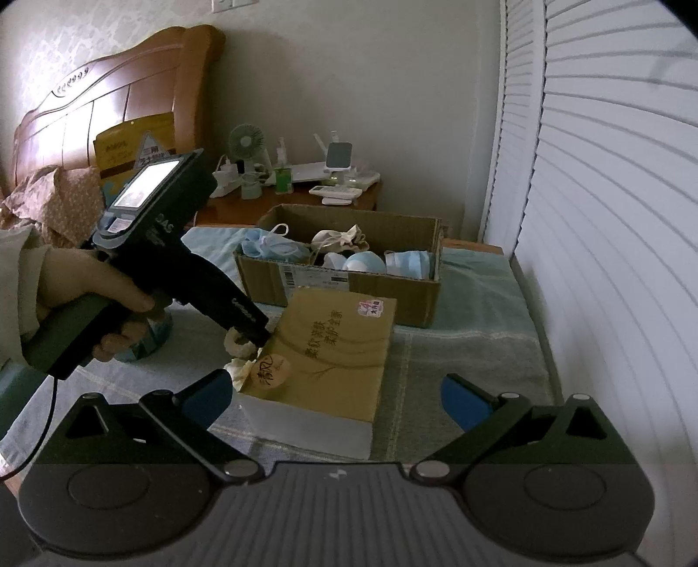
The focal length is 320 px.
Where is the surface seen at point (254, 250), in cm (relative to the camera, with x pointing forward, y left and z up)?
(35.2, 9.5, 5.5)

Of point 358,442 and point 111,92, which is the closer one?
point 358,442

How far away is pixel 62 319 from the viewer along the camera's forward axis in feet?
0.508

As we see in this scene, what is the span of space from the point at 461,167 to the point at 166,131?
2.924 feet

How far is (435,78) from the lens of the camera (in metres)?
0.756

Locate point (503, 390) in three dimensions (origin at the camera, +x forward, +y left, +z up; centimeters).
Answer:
(26.5, -15.0, -8.3)

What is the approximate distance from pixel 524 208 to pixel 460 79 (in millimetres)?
565

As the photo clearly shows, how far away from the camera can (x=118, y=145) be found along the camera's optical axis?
0.677 metres

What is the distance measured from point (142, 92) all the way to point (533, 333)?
128.4cm

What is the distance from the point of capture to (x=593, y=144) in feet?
0.741

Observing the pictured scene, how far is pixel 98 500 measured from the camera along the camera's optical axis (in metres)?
0.035

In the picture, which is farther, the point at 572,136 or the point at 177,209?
the point at 572,136

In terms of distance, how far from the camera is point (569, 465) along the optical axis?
0.152 ft

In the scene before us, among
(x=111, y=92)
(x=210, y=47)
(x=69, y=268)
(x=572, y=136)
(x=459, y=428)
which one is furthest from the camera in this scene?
(x=111, y=92)

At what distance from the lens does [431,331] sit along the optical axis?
0.337m

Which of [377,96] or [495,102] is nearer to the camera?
[495,102]

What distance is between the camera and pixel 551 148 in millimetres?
337

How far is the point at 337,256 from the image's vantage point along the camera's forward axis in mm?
369

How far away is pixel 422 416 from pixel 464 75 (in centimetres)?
92.3

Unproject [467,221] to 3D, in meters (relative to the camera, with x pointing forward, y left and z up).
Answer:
(0.981, -0.412, 0.253)

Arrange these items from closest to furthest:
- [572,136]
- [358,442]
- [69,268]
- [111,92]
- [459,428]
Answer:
[69,268] → [358,442] → [459,428] → [572,136] → [111,92]

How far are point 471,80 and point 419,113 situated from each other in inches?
7.75

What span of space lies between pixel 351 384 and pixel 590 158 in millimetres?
320
